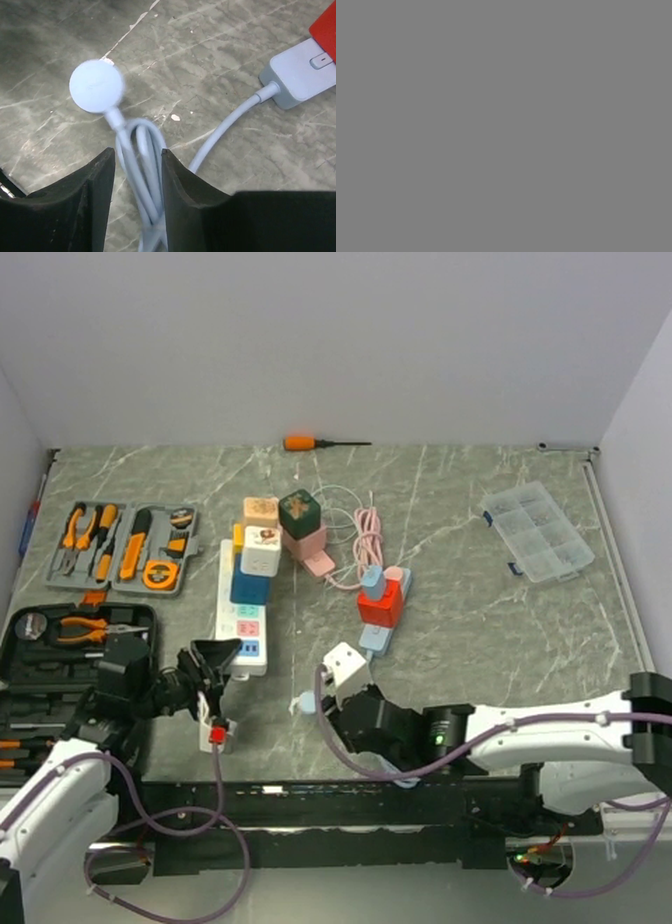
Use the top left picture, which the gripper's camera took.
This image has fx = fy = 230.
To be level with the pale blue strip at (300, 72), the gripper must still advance 6.9cm.
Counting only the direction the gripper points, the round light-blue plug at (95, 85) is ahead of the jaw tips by 3.5cm.
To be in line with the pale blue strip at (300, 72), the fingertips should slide 13.0cm right.
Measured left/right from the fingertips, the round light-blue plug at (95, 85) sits 2.8cm left.
